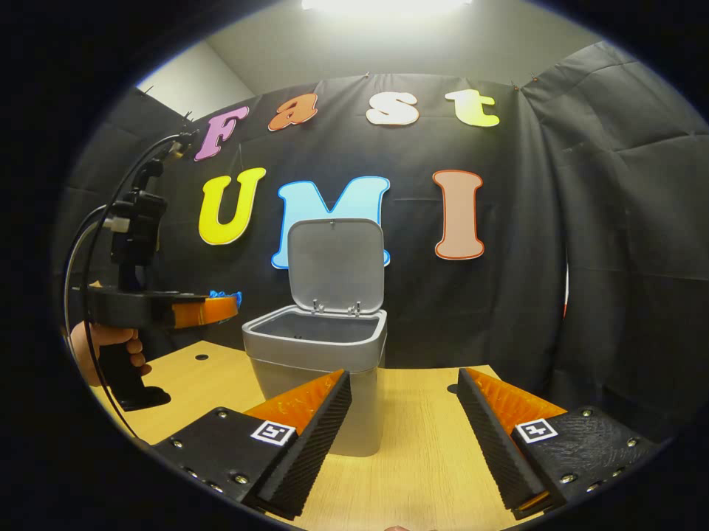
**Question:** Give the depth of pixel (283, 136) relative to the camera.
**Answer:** 72.2 cm

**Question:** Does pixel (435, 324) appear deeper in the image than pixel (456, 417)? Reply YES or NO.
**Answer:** YES

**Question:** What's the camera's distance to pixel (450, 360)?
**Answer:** 64.8 cm

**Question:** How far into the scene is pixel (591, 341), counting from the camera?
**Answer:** 35.5 cm

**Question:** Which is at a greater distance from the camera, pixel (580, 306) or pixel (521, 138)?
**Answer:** Pixel (521, 138)

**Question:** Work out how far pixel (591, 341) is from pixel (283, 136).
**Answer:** 124.5 cm

